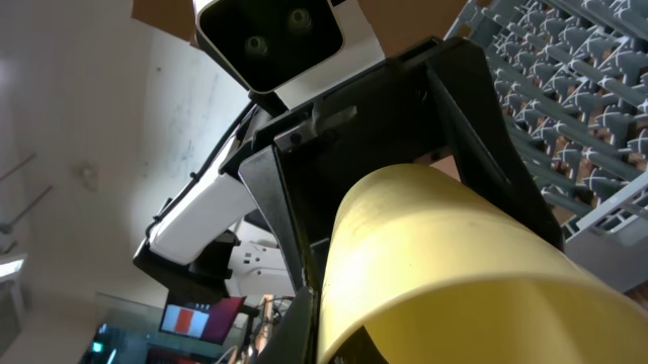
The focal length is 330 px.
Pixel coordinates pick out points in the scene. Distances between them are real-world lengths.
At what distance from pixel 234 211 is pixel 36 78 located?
10.345 feet

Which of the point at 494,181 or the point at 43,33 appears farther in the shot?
the point at 43,33

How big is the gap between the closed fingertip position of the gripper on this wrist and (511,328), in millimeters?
61

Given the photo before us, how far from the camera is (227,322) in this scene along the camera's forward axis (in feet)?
5.15

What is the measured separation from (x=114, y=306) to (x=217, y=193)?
163.94 inches

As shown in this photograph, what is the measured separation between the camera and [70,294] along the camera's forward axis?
11.527 ft

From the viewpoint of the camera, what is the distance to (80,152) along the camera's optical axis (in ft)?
9.13

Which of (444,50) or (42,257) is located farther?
(42,257)

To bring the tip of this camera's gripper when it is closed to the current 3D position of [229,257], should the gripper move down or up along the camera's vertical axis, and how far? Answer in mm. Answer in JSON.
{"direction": "down", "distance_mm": 63}

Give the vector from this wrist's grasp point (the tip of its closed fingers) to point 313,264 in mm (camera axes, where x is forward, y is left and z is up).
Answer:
(26, 3, 4)

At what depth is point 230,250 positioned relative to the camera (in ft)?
1.40

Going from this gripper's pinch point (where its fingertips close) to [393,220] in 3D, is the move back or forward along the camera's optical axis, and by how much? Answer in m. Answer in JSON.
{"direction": "back", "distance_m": 0.018}

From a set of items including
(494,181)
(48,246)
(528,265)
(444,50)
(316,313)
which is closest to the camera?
(528,265)

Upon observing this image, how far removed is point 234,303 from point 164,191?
180.5 centimetres

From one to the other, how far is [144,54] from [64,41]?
0.58 m

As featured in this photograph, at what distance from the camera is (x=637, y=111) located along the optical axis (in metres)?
0.36

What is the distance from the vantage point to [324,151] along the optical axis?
0.15m

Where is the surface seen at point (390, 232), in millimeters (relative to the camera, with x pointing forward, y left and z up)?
(72, -15, -11)

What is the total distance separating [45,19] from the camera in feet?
7.61

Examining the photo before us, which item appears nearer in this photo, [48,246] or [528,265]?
[528,265]

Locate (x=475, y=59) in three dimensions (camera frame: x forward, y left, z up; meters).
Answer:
(0.118, -0.056, 0.044)

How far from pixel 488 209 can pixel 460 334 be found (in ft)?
0.17

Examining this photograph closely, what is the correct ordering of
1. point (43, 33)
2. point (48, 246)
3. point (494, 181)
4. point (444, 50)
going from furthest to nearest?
point (48, 246) > point (43, 33) > point (444, 50) > point (494, 181)

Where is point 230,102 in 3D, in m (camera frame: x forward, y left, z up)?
(2.569, 0.708, 0.617)

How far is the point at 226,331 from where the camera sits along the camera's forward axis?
1.60 meters

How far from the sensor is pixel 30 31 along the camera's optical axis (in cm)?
236.1

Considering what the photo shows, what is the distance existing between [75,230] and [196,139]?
164.2 cm
